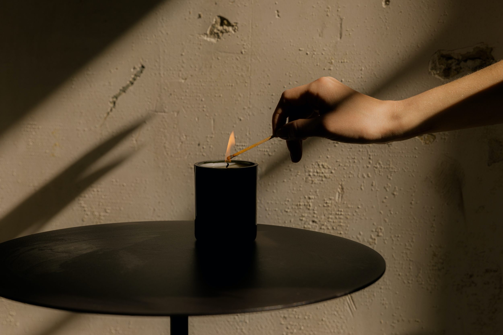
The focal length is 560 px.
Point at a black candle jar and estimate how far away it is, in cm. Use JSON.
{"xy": [226, 201], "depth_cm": 61.4}
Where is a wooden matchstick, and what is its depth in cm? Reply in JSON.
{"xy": [249, 148], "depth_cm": 65.7}
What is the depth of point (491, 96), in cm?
63.5
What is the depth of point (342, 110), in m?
0.671
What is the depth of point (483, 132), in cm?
93.6
